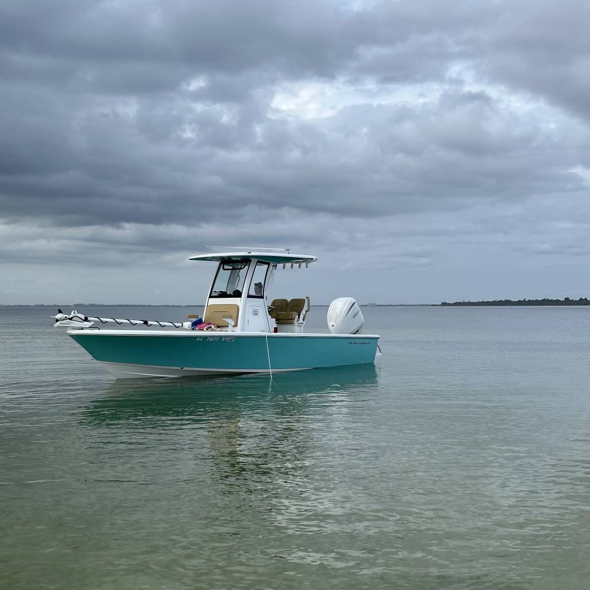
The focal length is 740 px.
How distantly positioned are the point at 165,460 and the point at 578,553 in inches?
294

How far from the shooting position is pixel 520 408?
21.1 m

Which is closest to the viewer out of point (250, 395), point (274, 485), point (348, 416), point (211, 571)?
point (211, 571)

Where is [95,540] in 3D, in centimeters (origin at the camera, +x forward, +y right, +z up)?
(833, -231, -286)

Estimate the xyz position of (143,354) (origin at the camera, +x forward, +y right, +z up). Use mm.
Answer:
(25254, -5269, -2063)

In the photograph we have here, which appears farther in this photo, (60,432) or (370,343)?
(370,343)

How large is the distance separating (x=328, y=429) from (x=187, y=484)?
255 inches

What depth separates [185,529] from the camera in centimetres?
887

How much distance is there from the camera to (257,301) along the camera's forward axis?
89.1 ft

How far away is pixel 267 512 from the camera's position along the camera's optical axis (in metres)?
9.76

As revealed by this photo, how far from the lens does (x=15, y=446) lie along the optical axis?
14514 millimetres

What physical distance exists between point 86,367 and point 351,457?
963 inches

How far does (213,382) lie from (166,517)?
1716cm

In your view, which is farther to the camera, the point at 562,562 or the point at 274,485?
the point at 274,485

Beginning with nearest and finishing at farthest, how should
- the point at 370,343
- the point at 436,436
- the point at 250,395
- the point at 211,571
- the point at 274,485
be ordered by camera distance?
the point at 211,571 < the point at 274,485 < the point at 436,436 < the point at 250,395 < the point at 370,343

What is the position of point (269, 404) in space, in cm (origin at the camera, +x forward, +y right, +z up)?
(2147, -74, -322)

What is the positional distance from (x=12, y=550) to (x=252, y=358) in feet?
62.7

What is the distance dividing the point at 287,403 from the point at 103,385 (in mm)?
8279

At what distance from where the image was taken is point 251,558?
307 inches

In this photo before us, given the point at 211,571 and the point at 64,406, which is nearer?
the point at 211,571

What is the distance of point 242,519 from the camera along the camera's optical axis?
937 cm

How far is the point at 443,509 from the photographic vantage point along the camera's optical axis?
9936 mm

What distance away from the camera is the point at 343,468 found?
1281 centimetres
